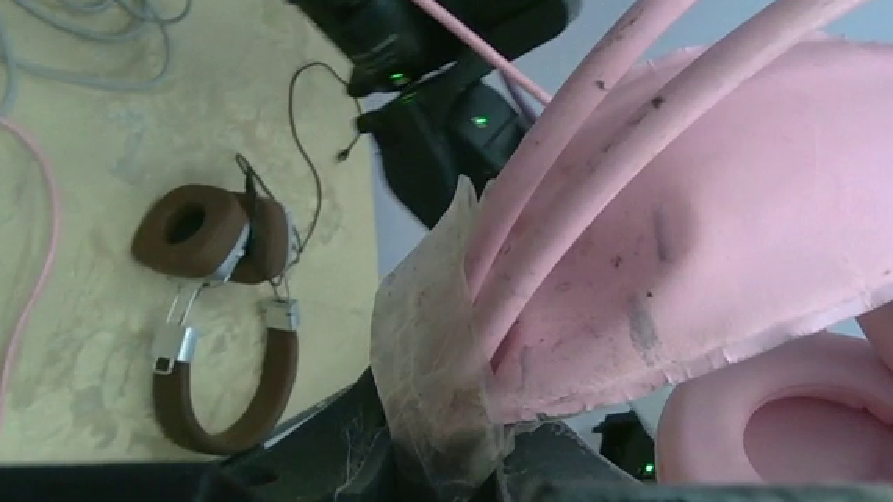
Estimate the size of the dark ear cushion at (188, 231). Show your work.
Actual size ≈ 7.3 cm
Endpoints: (167, 274), (211, 186)
Apparent size = √((211 − 167)² + (274 − 186)²) = 98 px
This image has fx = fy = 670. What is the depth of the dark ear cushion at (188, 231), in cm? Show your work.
Depth = focal length × actual size / apparent size = 670 × 7.3 / 98 = 49.9 cm
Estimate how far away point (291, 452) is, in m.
0.078
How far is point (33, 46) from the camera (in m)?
0.430
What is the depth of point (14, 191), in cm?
41.7
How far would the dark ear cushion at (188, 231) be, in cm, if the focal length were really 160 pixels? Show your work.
Depth = focal length × actual size / apparent size = 160 × 7.3 / 98 = 11.9 cm
